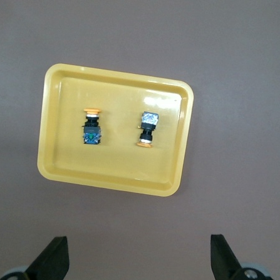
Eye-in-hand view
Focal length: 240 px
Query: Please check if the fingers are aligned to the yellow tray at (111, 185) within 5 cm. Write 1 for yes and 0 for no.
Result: 0
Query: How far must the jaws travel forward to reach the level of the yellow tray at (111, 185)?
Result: 394 mm
